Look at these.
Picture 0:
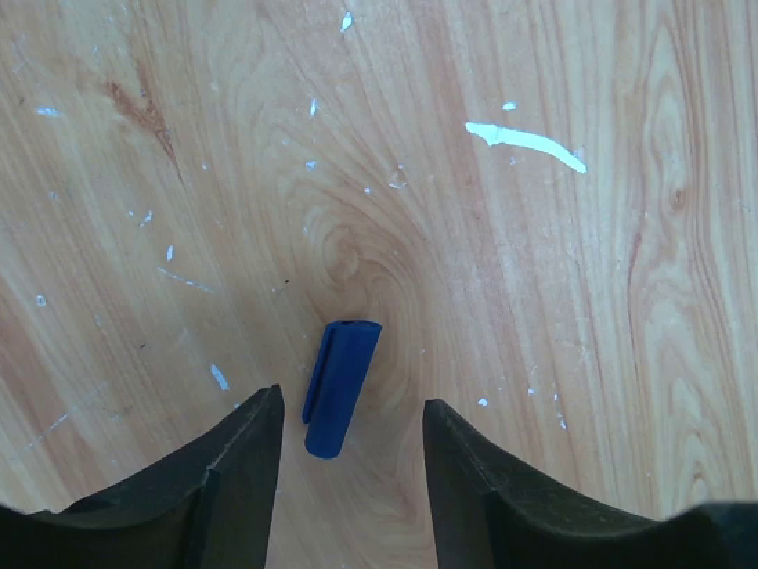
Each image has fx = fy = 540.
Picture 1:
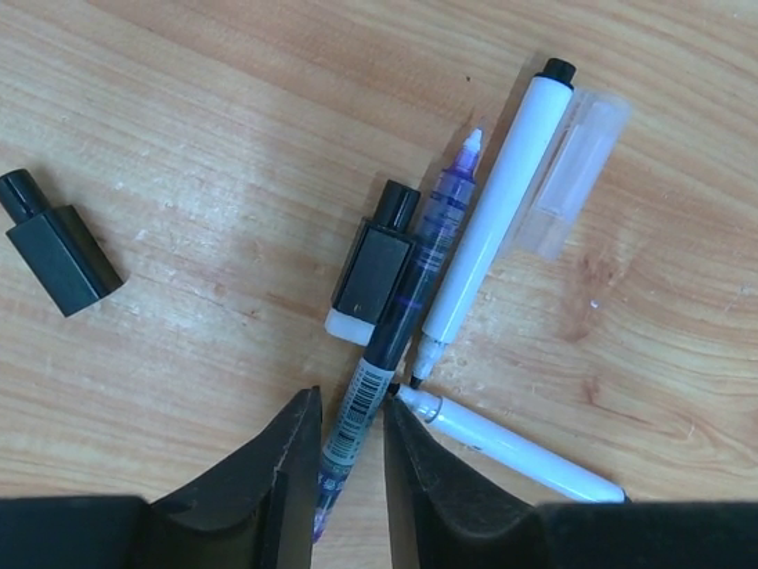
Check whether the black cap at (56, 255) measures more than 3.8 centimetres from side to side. nope
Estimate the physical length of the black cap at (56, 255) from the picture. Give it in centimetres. 3.3
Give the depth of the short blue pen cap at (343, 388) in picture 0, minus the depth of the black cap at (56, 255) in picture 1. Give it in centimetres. 2.8
